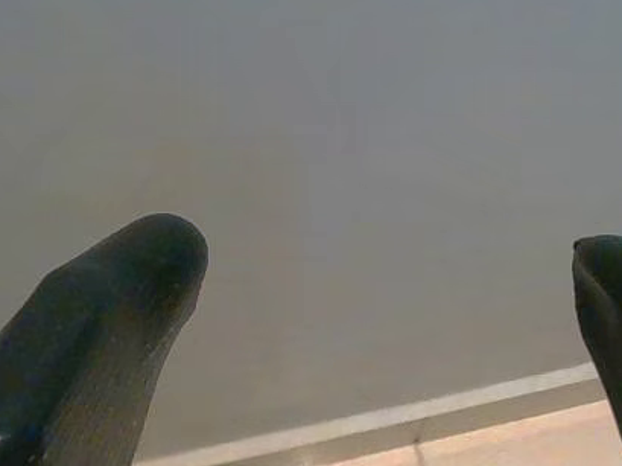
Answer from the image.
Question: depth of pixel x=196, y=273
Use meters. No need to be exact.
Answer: 0.10 meters

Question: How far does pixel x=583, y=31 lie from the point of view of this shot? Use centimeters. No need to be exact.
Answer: 29 centimeters

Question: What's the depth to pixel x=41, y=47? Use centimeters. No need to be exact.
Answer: 24 centimeters

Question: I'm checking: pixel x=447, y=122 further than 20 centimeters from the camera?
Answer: yes

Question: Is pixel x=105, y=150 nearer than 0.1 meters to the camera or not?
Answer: no

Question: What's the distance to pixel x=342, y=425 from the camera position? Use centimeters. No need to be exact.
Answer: 74 centimeters

